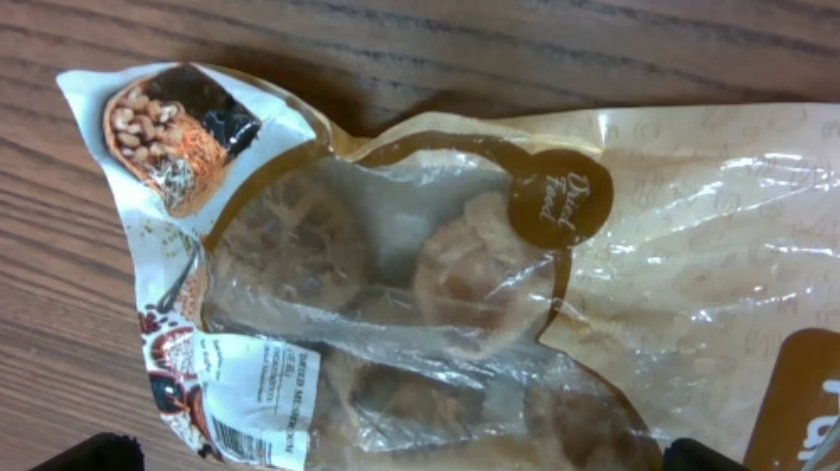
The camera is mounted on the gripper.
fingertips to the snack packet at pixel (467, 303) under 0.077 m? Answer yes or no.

Yes.

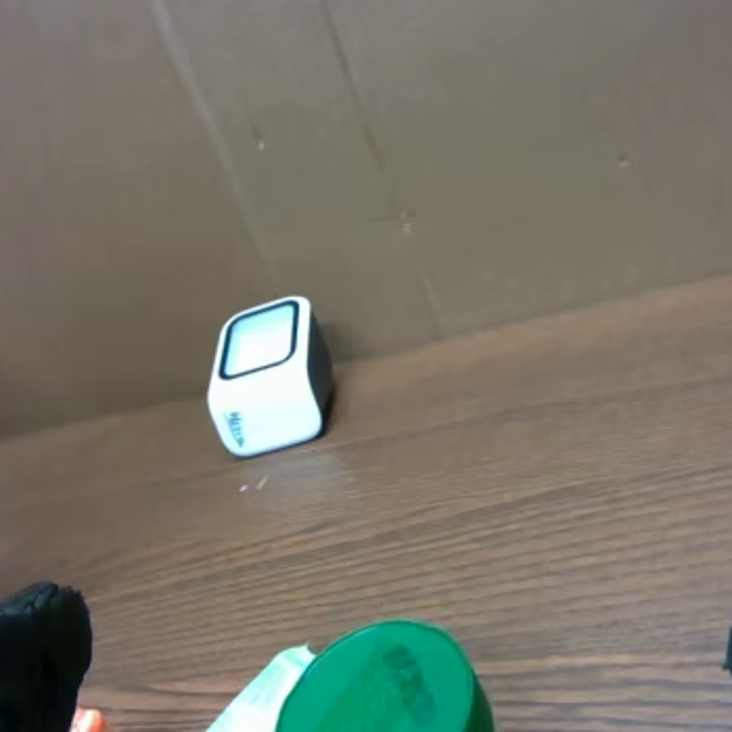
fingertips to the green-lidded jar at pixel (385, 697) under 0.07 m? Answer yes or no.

No.

